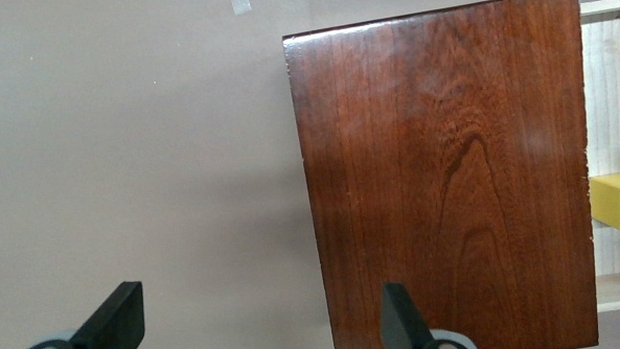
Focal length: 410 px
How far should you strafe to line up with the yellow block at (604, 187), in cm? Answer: 35.3 to the right
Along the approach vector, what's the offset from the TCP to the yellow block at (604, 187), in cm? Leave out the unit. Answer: 27.1
